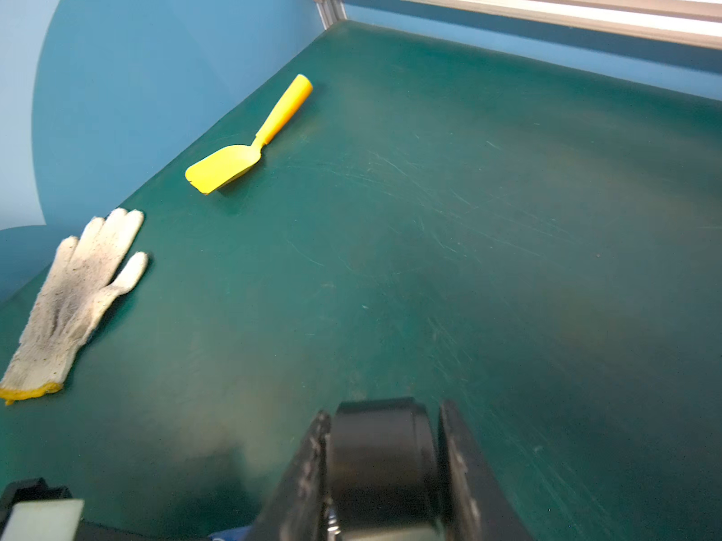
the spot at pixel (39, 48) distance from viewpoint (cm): 36
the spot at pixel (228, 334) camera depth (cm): 30
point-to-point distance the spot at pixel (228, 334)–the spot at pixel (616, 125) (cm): 41
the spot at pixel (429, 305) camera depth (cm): 25
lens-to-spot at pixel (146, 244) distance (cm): 40
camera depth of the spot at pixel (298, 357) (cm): 27
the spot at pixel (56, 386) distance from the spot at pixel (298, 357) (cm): 26
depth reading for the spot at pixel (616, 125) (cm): 27
